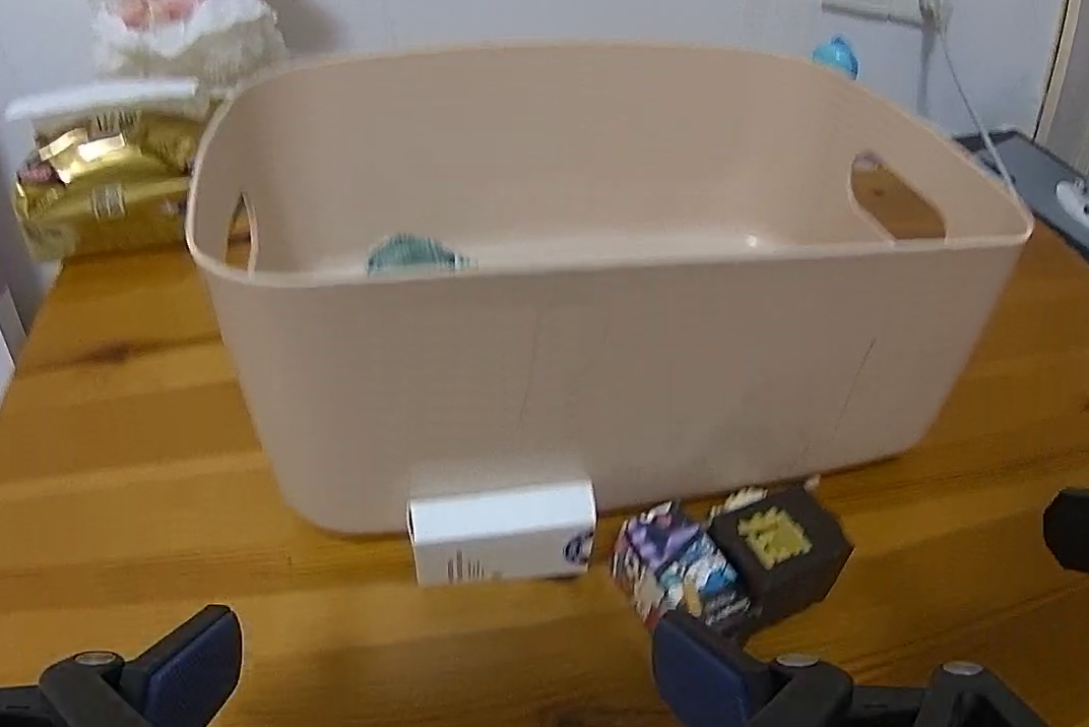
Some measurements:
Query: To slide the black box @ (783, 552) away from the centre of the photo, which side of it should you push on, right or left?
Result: left
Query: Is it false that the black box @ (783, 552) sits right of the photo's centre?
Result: no
